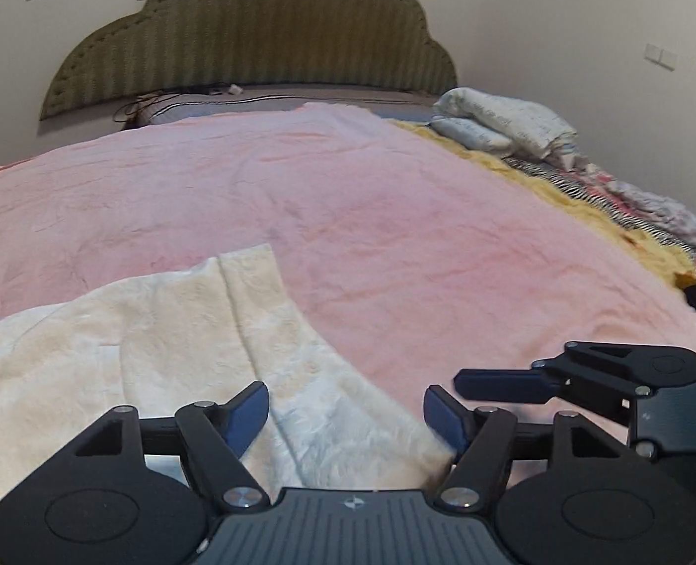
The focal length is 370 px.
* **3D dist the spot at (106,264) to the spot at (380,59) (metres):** 1.81
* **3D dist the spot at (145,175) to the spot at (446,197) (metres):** 0.40
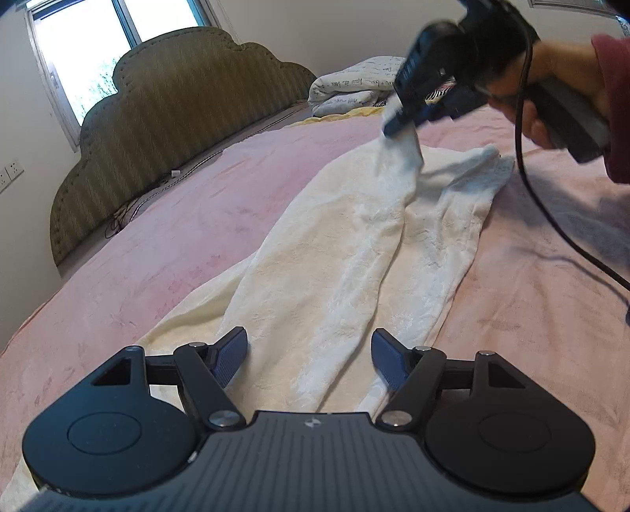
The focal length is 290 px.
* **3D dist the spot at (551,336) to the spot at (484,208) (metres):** 0.11
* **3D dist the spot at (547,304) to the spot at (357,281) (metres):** 0.12
